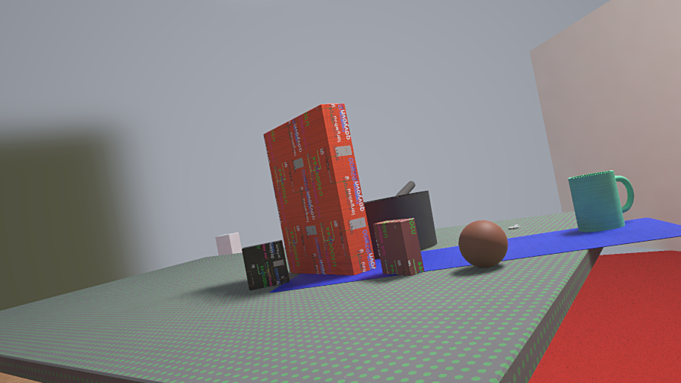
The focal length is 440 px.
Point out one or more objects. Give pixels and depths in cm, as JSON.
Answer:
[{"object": "ball", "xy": [483, 244], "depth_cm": 59.2}, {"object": "box", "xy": [265, 264], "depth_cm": 81.1}]

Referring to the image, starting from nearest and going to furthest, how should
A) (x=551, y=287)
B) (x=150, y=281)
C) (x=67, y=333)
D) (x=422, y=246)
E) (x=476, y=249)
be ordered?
1. (x=551, y=287)
2. (x=476, y=249)
3. (x=67, y=333)
4. (x=422, y=246)
5. (x=150, y=281)

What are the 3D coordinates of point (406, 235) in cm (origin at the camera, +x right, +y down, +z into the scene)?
(9.8, 6.7, 66.3)

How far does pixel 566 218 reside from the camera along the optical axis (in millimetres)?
957

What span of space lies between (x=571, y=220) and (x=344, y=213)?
0.492 meters

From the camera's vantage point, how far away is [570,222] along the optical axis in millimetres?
892

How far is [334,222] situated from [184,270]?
2.958 feet

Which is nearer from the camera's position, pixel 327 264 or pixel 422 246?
pixel 327 264

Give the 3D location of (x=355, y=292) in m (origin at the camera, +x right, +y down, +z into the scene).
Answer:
(0.021, 0.143, 0.622)

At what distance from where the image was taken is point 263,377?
0.368m

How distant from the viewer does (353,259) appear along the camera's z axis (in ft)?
2.485

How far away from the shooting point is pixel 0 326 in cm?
98.4

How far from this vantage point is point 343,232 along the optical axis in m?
0.760

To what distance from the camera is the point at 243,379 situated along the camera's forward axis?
371mm

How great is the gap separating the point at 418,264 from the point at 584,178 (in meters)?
0.321

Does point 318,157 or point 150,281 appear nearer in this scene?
point 318,157

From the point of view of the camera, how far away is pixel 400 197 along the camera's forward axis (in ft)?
2.895

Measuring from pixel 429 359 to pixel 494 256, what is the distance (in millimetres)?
294
